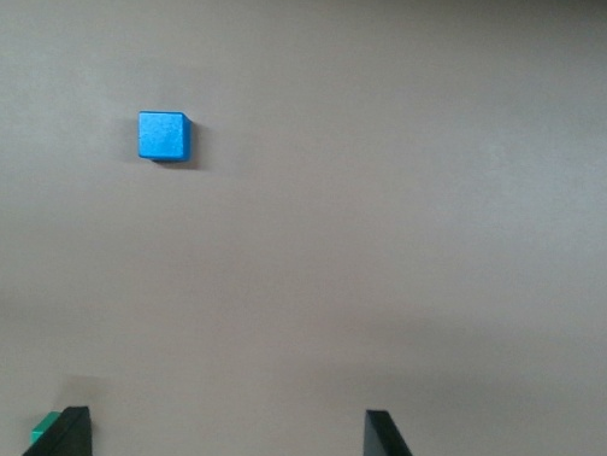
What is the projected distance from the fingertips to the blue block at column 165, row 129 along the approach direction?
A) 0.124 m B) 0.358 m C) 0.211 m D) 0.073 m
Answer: B
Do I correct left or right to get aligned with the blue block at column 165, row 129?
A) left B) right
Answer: A
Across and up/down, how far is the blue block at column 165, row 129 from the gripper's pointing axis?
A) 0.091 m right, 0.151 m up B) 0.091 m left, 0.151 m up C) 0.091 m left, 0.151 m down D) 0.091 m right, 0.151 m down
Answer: B
